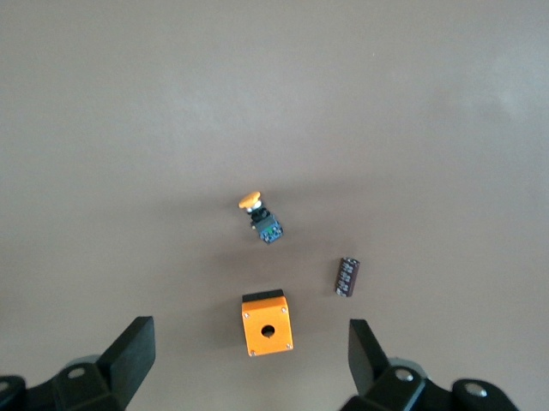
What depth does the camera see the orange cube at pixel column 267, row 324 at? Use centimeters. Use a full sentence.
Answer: Relative to the camera, the orange cube at pixel column 267, row 324 sits at a depth of 52.0 cm.
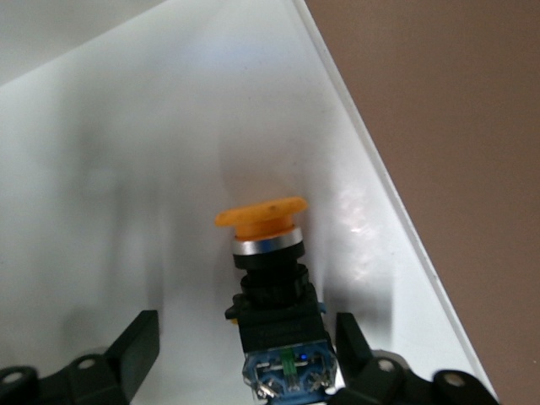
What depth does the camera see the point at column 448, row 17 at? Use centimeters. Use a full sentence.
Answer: Relative to the camera, the point at column 448, row 17 sits at a depth of 34.1 cm.
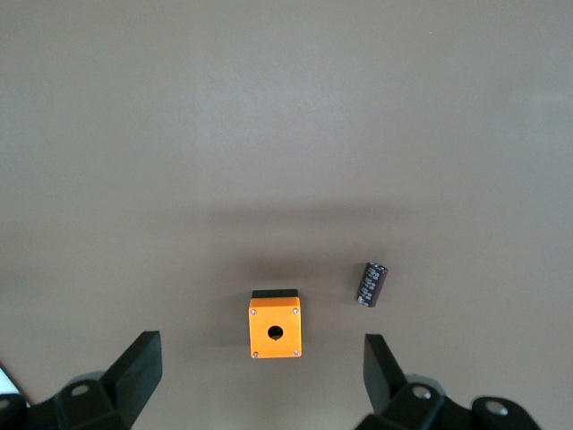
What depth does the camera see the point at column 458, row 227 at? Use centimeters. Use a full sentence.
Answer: Relative to the camera, the point at column 458, row 227 sits at a depth of 52.5 cm.
